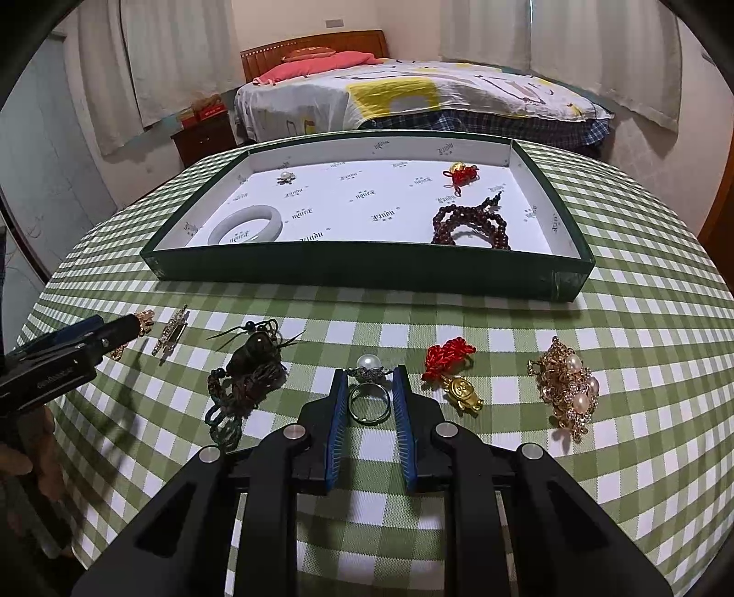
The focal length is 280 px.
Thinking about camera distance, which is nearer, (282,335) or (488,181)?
(282,335)

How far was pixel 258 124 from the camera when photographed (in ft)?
3.929

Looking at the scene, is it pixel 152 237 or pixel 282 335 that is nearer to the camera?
pixel 282 335

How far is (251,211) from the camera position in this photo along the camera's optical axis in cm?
23.5

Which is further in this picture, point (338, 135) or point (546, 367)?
point (338, 135)

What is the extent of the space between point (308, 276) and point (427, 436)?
12.0cm

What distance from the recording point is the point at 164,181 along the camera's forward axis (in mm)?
1808

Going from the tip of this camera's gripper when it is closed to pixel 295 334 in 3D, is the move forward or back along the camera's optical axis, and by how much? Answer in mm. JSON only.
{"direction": "forward", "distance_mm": 23}

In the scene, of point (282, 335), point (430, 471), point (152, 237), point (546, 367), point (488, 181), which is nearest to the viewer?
point (430, 471)

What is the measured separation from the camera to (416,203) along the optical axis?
8.75 inches

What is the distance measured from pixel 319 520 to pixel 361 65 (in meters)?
2.360

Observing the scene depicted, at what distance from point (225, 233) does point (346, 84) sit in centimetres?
45.7

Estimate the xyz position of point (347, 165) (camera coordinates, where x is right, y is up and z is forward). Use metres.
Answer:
(-0.027, 0.161, 0.291)

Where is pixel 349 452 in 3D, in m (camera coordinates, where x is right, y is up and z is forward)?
(-0.009, -0.062, 0.109)

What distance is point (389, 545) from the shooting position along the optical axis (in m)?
0.081

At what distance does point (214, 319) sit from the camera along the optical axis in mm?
166

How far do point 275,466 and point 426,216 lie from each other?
0.197 m

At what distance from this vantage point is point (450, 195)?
0.228 metres

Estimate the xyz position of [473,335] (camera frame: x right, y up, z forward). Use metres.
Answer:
(0.053, -0.014, 0.140)

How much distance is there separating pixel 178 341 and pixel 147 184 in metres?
2.656

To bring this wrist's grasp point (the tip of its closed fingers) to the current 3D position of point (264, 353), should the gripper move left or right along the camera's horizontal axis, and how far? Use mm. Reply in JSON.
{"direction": "left", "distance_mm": 55}

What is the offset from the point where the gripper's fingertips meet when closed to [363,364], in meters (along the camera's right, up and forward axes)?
(-0.005, 0.011, -0.005)

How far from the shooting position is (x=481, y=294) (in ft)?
0.509

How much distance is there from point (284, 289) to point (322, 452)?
0.125 meters

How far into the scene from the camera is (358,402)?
0.408ft

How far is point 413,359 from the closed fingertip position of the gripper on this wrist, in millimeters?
23

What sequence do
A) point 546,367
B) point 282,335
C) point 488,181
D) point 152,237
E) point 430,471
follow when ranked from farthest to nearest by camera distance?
1. point 488,181
2. point 152,237
3. point 282,335
4. point 546,367
5. point 430,471
